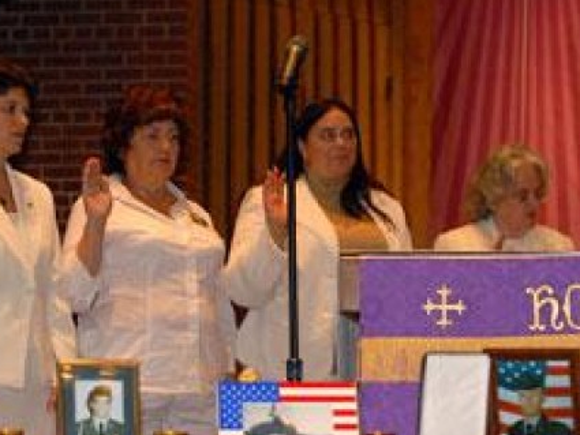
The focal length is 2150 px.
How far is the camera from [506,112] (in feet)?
36.1

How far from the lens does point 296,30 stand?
1031 cm

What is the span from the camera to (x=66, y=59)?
31.9 ft

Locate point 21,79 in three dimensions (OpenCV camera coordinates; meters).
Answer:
(-0.73, -0.38, 5.88)

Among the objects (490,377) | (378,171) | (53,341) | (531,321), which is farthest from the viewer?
(378,171)

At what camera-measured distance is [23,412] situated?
5.59 metres

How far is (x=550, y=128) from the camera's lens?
1096cm

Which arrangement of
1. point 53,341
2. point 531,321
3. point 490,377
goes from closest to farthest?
1. point 490,377
2. point 531,321
3. point 53,341

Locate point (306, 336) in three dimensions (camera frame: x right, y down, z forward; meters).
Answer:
(0.05, 0.34, 6.09)

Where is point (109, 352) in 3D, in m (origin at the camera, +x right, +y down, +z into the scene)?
(-0.50, 0.37, 5.93)

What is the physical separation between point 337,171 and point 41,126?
3605 mm

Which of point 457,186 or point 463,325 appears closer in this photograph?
point 463,325

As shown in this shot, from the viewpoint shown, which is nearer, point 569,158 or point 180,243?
point 180,243

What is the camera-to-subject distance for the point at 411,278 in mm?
4879

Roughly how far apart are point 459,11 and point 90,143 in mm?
2354

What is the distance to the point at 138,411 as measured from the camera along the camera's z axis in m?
4.03

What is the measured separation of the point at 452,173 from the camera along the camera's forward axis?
11.0 metres

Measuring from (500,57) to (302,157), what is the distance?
183 inches

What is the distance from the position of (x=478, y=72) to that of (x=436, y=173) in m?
0.56

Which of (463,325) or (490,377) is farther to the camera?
(463,325)

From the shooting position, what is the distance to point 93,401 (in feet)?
13.2

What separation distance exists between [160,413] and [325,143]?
1019mm

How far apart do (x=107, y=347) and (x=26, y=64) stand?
405cm
